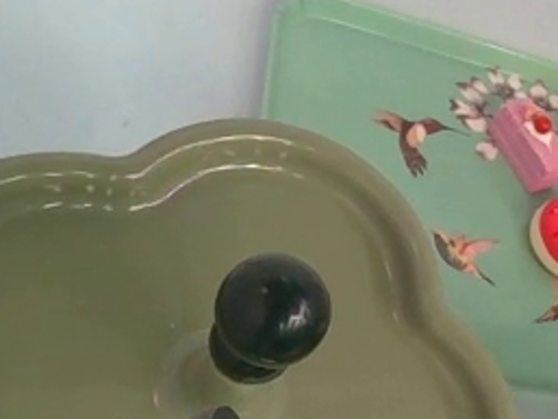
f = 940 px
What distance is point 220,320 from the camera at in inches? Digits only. 9.9
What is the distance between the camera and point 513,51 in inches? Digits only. 30.8
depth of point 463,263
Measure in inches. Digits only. 26.1
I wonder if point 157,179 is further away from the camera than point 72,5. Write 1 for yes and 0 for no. 0
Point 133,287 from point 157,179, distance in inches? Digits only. 1.6
